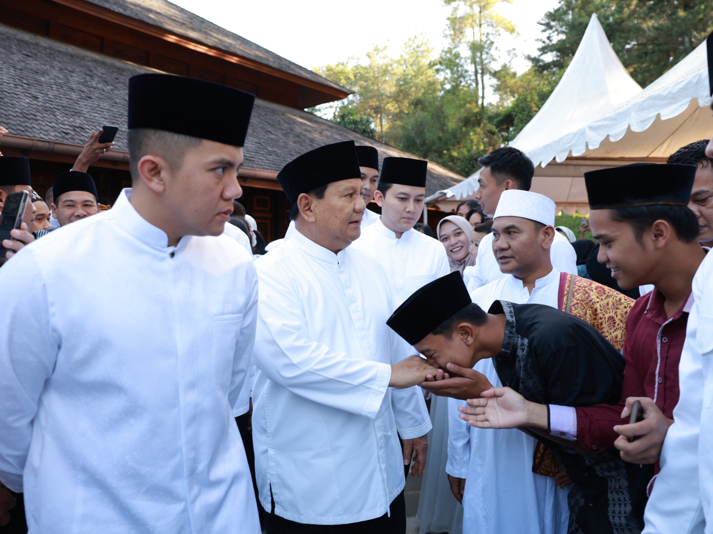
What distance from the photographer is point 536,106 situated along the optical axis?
24.3 m

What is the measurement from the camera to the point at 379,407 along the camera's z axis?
2260 millimetres

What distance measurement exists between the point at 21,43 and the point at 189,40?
3.44 meters

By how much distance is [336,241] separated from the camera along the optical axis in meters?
2.65

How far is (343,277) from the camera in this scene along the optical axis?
105 inches

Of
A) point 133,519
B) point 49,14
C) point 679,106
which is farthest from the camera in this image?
point 49,14

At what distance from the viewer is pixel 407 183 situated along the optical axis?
4672mm

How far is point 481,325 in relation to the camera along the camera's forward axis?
2.36 m

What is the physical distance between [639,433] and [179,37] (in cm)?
1246

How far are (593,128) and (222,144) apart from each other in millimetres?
5793

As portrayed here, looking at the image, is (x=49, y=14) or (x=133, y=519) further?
(x=49, y=14)

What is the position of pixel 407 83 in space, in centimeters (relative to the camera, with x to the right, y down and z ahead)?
(379, -1365, 3932)

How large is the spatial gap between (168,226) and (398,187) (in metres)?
3.25

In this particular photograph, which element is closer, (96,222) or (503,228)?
(96,222)

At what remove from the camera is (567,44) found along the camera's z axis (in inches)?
1030

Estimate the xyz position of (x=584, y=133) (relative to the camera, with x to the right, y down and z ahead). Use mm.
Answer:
(2729, -1604, 6339)

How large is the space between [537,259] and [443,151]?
26.7 metres

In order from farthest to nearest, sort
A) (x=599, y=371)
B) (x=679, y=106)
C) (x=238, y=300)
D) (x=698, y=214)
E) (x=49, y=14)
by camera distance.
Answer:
(x=49, y=14) > (x=679, y=106) > (x=698, y=214) > (x=599, y=371) > (x=238, y=300)

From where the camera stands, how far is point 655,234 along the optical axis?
2.05 metres

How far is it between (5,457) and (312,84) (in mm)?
14393

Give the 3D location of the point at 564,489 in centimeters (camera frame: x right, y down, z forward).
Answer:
(102, 109, 259)

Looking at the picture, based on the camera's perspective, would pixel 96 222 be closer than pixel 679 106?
Yes

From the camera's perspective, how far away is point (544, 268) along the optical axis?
3075 mm
